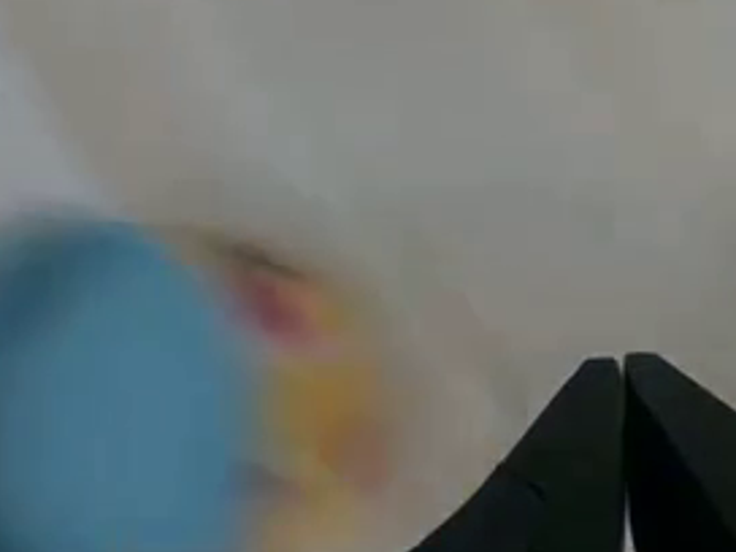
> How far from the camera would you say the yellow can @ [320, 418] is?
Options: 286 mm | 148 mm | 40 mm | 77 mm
148 mm
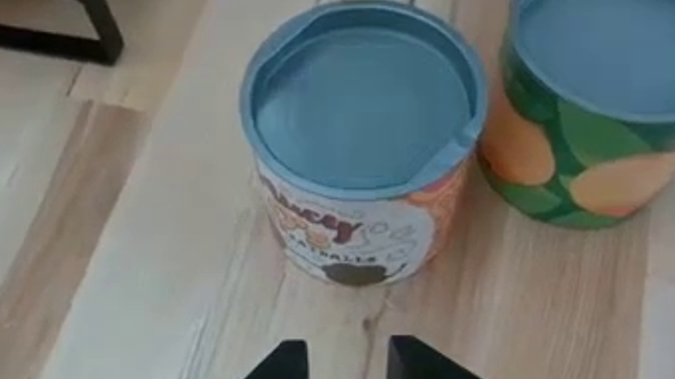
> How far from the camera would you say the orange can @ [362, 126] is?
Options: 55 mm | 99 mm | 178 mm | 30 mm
178 mm
